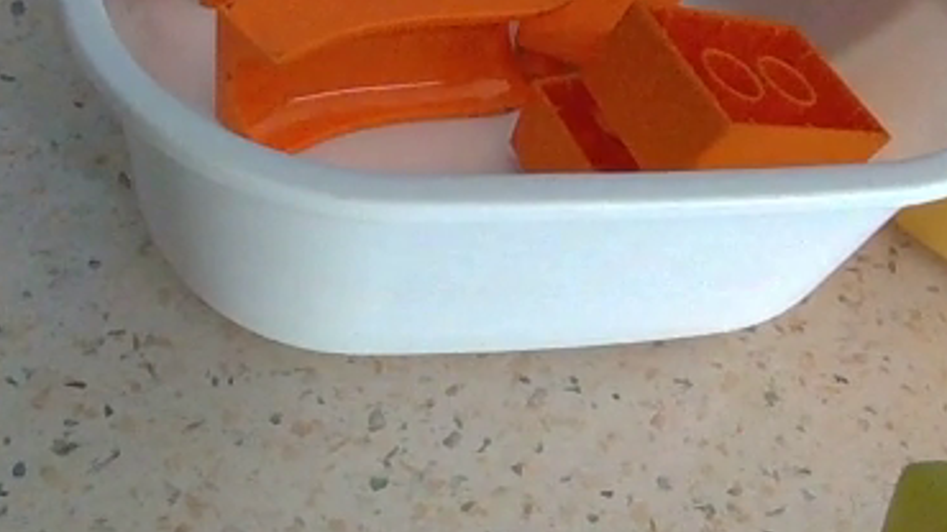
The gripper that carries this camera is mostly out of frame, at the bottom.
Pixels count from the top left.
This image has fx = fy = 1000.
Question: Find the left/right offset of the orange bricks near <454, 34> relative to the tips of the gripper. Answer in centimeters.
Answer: right by 1.3 cm

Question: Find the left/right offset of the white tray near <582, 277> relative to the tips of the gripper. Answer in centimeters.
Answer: right by 2.9 cm

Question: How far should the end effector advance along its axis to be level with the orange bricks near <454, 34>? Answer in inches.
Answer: 5.3 in

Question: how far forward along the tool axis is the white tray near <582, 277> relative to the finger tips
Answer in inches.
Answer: 2.4 in

